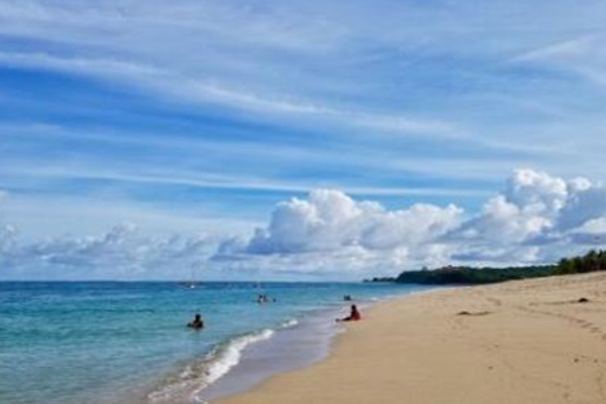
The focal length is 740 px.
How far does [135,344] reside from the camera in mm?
29604

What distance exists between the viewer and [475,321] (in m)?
30.6

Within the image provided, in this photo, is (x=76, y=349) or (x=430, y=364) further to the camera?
(x=76, y=349)

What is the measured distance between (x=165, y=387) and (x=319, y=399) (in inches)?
214

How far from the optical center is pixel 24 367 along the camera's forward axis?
73.0 ft

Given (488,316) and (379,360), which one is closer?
(379,360)

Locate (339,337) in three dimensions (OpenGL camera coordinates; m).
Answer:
(1.52, -5.75, -31.43)

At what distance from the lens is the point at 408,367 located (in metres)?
17.4

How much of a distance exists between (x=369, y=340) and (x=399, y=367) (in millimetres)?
9972

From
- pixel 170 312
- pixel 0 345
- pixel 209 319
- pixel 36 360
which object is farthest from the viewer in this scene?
pixel 170 312

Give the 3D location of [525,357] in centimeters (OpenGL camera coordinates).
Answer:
(507, -357, -1713)

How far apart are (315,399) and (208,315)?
1700 inches

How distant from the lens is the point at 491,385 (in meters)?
13.5

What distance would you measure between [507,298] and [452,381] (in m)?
36.0

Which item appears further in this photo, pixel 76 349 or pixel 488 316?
pixel 488 316

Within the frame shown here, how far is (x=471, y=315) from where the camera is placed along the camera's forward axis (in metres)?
35.3

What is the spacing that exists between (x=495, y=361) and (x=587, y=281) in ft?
150

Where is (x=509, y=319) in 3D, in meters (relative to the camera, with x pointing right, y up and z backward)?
(8.32, -4.74, -30.27)

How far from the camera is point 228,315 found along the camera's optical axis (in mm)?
56293

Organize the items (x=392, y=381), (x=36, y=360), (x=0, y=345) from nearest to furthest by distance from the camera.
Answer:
(x=392, y=381), (x=36, y=360), (x=0, y=345)

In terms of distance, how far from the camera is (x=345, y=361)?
20417mm

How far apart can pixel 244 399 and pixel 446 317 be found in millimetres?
22510

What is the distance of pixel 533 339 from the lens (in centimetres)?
2116
